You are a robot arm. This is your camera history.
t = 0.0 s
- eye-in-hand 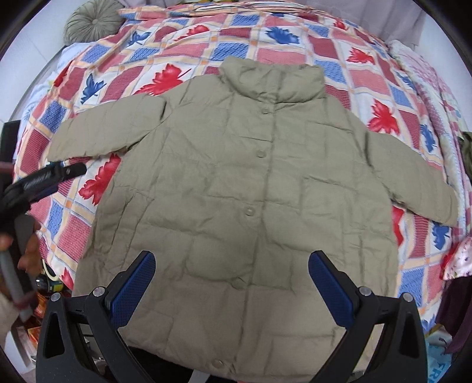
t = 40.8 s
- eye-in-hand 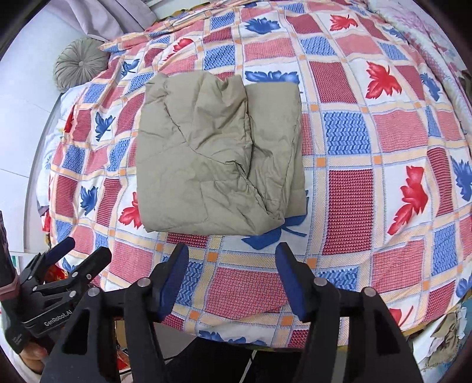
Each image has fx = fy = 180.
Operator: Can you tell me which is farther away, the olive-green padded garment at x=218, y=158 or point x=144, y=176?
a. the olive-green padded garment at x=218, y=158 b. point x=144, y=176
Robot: b
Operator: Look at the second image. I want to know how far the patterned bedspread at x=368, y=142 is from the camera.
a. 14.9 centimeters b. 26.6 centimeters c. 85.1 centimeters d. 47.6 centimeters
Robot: b
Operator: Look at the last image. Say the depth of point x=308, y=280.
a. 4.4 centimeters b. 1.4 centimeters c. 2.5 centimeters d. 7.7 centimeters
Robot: d
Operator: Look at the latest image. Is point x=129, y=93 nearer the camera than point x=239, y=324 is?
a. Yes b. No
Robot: b
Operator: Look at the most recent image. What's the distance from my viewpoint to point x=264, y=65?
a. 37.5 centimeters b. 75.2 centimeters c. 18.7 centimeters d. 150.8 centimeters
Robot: a
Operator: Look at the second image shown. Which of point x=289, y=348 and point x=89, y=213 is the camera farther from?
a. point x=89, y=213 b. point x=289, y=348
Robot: a
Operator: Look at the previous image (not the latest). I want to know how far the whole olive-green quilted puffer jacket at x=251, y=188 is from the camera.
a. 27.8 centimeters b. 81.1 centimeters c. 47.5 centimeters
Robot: a
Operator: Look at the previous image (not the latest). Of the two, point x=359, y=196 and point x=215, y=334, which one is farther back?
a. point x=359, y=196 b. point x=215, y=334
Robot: a
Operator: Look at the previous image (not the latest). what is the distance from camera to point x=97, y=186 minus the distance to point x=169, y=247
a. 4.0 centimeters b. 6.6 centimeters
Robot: b
